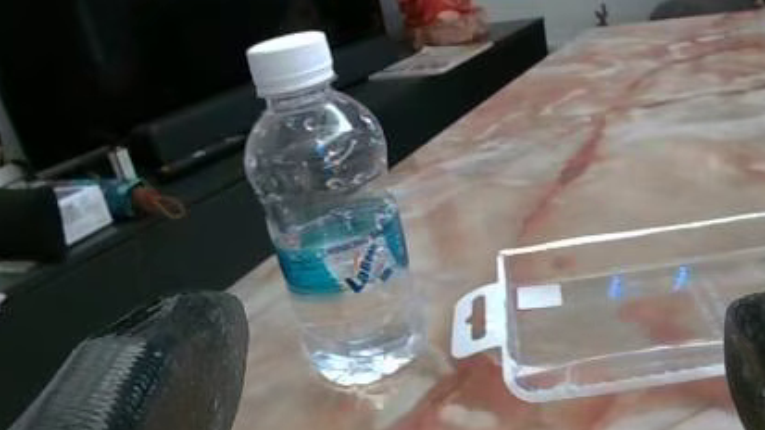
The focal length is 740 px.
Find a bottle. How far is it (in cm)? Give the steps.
Pixel: (319, 143)
Edges: (291, 36), (361, 382)
Size in the image = sqrt((361 - 291)^2 + (382 - 36)^2) = 353 px
Physical size ≈ 13.1 cm
Depth = focal length * physical size / size in the image = 740 * 13.1 / 353 = 27.5 cm
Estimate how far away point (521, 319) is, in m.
0.302
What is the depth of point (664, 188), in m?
0.398
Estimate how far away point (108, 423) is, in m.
0.063
